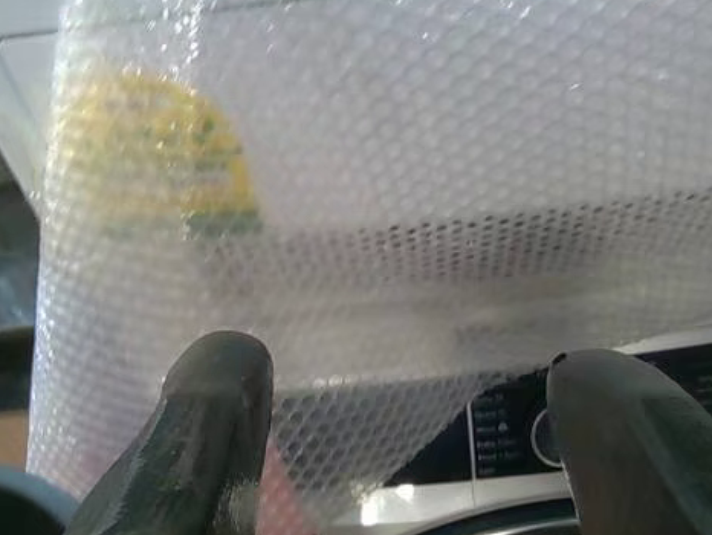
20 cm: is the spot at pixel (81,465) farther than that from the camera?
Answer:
yes
